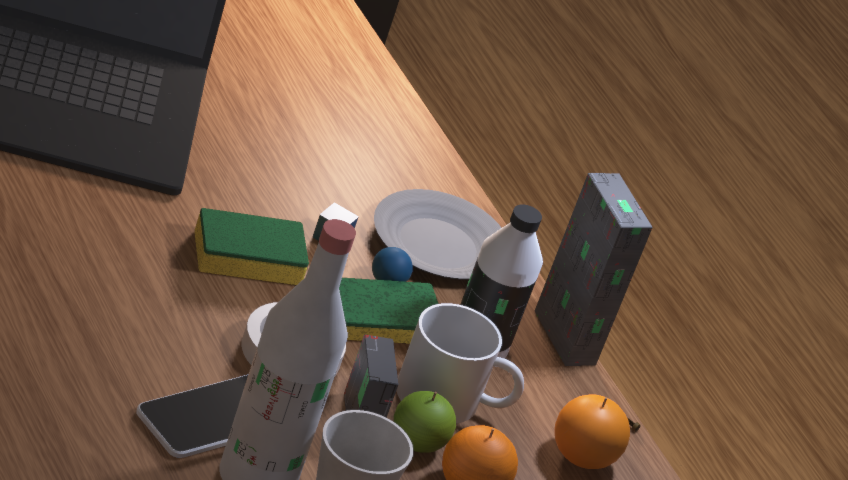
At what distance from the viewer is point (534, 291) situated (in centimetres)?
317.1

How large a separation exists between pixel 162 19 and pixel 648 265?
4.754 feet

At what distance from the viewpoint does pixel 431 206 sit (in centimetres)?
322.3

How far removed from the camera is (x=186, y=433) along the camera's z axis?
2.82m

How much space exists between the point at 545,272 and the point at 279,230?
4.729 feet

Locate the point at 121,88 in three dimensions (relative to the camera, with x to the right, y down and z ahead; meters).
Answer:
(-0.330, -0.165, 3.231)

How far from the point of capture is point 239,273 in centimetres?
304.0

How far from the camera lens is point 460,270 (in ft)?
10.33

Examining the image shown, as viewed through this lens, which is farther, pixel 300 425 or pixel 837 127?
pixel 837 127

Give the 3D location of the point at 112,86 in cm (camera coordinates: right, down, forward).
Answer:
(-34.0, -16.7, 323.0)

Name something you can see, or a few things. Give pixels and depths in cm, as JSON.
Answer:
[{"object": "bottle", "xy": [506, 274], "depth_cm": 297.9}]

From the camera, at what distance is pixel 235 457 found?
2768 millimetres

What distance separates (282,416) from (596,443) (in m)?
0.36

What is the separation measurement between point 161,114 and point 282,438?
1.959 ft

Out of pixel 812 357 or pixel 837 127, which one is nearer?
pixel 812 357

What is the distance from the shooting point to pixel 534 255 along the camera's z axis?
298.5 centimetres

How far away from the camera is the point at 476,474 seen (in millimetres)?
2829

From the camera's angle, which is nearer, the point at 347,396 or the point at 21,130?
the point at 347,396
